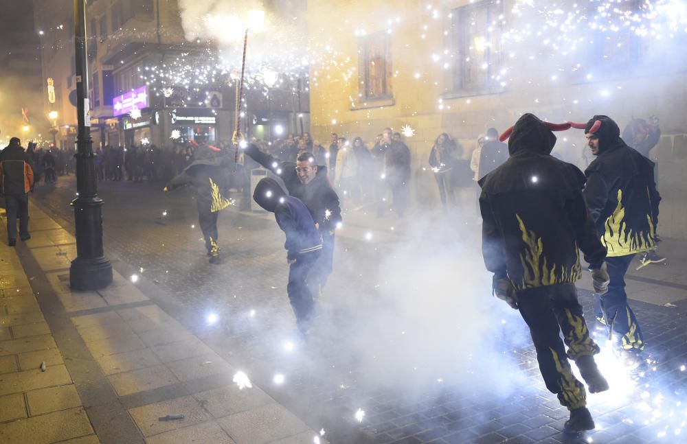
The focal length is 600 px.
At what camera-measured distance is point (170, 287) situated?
7246 millimetres

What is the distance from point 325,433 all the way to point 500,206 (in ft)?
5.47

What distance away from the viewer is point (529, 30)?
10.8 m

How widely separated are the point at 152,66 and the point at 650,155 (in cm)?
2592

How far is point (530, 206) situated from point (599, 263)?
59 centimetres

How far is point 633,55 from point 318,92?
31.7 feet

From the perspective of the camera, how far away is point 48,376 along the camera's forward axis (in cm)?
439

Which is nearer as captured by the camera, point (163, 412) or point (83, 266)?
point (163, 412)

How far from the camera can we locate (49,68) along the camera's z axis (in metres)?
60.9

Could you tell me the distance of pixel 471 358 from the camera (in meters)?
4.65

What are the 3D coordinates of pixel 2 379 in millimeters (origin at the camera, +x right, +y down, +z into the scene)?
(-2460, 1139, 4328)

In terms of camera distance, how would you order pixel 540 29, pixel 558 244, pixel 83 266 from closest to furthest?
pixel 558 244
pixel 83 266
pixel 540 29

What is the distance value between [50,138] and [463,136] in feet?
205

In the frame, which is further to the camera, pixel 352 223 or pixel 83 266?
pixel 352 223

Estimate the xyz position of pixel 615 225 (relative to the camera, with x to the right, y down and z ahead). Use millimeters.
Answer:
(2023, 26, 4469)

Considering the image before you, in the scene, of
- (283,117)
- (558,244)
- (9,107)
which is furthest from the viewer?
(9,107)

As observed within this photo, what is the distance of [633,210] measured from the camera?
14.7 ft

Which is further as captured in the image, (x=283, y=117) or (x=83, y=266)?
(x=283, y=117)

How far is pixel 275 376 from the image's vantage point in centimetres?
439

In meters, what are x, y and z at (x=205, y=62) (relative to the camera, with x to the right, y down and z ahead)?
(-7.05, -8.15, 30.70)

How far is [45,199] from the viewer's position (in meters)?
19.8

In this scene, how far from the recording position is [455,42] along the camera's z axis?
12898mm

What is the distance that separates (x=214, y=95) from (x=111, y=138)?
72.9 ft
